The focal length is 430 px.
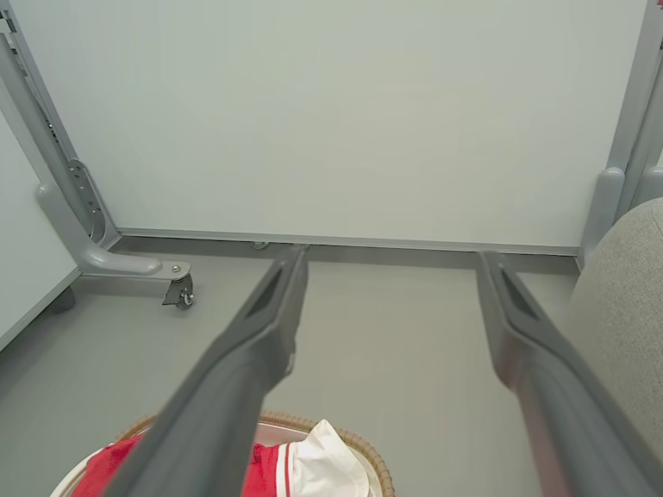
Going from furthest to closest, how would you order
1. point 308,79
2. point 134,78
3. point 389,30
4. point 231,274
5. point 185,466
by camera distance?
point 231,274, point 134,78, point 308,79, point 389,30, point 185,466

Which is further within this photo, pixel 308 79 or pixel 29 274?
pixel 29 274

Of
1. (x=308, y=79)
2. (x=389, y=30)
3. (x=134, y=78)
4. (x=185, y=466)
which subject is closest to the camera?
(x=185, y=466)

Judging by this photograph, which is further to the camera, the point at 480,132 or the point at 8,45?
the point at 8,45

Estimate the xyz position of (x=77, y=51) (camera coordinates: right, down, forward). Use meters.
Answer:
(-0.420, -0.328, 0.721)

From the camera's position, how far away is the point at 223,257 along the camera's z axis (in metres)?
0.958

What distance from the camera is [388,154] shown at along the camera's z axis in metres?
0.698

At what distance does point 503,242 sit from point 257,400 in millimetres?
737

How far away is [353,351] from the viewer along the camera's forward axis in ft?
2.286

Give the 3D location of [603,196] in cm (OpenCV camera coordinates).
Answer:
(43.7, -8.2, 63.5)

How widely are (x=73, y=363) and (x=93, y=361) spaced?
3.4cm

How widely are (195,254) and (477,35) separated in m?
0.723

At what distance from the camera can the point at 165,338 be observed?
78.5 centimetres

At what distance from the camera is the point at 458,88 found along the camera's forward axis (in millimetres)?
606

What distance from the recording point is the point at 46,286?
0.780 metres

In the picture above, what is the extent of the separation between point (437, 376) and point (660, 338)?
370mm

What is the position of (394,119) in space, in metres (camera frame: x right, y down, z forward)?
(0.101, -0.205, 0.659)

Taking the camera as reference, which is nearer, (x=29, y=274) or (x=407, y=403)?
(x=407, y=403)

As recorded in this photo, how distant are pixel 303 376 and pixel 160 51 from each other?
0.562m

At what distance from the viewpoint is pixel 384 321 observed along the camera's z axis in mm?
739

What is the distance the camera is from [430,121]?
646mm

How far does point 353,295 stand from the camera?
2.637 feet

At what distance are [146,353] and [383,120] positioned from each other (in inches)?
21.95
